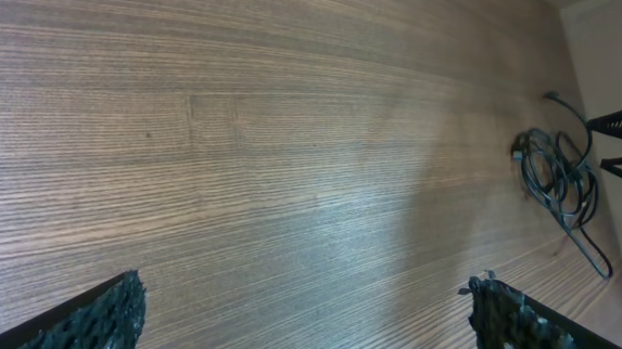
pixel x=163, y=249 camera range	23.7 cm
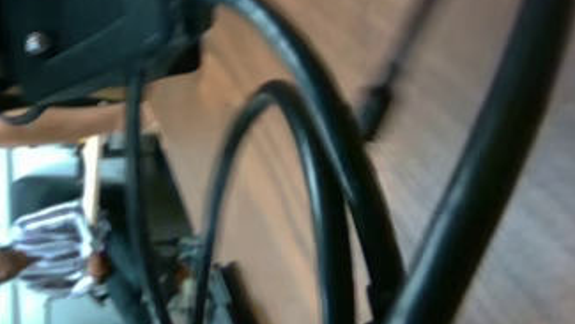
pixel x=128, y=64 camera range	14.1 cm
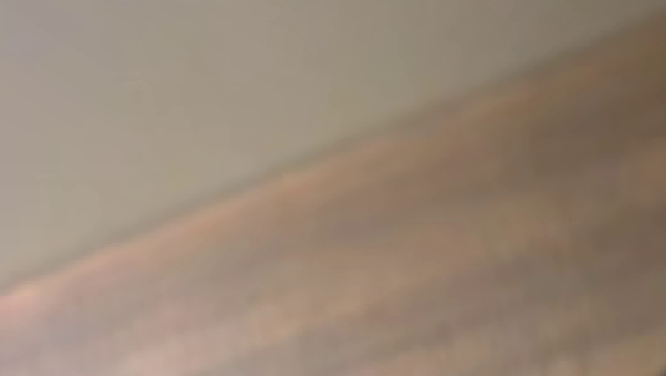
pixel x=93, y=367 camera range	70.5 cm
